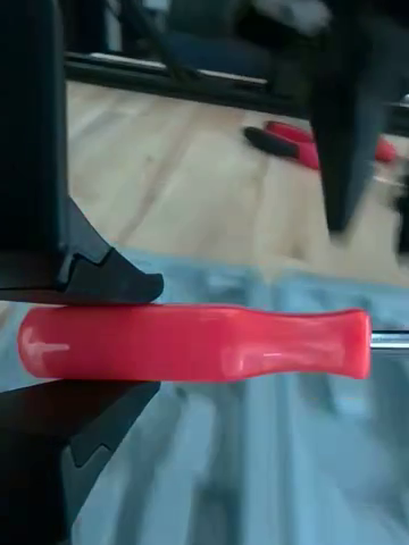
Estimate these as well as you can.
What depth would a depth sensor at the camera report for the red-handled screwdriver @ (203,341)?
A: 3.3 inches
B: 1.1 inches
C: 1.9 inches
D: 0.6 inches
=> A
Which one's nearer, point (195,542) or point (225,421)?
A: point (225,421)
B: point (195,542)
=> B
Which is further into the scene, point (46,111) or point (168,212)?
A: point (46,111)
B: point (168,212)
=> B
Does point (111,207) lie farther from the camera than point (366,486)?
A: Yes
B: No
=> A
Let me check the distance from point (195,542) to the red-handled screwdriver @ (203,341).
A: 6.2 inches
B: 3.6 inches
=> B
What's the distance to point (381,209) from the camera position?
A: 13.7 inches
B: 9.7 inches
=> A
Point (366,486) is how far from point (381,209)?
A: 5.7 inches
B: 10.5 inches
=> B
